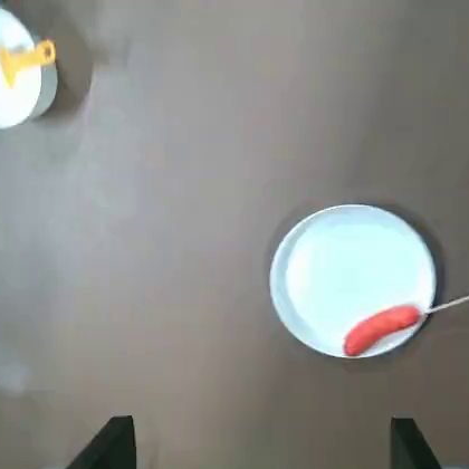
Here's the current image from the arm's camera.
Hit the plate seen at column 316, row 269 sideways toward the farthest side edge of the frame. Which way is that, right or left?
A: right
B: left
B
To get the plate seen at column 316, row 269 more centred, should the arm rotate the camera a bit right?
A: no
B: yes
B
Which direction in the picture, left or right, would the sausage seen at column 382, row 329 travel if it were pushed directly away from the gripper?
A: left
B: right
B
